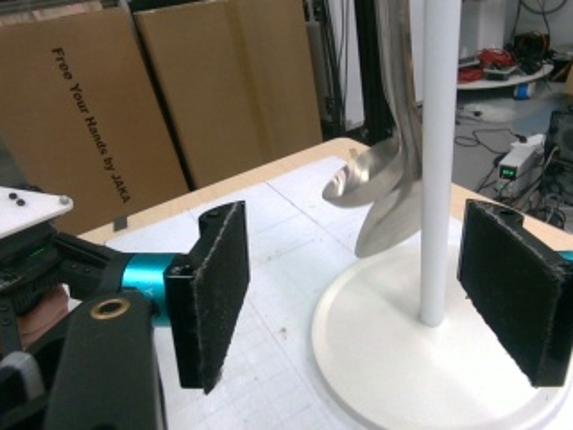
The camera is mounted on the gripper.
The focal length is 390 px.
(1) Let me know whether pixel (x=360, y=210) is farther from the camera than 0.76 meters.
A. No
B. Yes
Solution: A
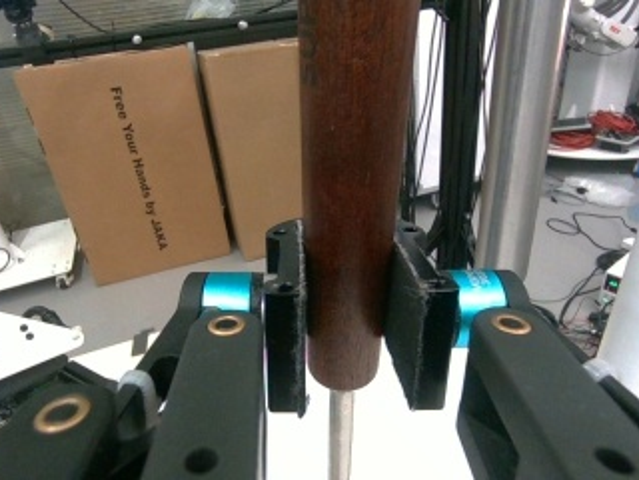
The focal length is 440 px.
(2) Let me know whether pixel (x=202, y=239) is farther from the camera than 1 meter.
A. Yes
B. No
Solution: A
